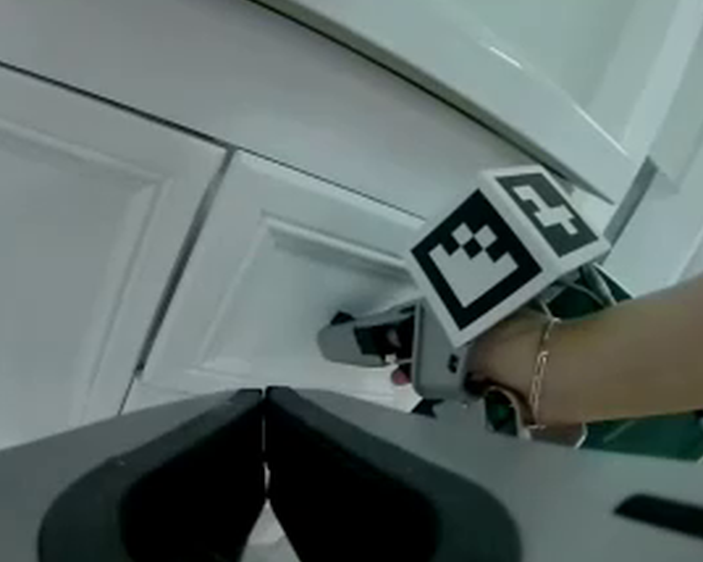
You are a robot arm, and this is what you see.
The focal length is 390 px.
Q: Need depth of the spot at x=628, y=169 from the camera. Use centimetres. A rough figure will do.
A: 36
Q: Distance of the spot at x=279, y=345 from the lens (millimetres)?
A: 365
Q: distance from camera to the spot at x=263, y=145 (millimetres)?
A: 251
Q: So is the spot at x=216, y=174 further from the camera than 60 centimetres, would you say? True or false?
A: False.
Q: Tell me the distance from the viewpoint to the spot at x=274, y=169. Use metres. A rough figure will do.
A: 0.26
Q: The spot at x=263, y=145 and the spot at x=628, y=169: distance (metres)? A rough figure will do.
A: 0.35
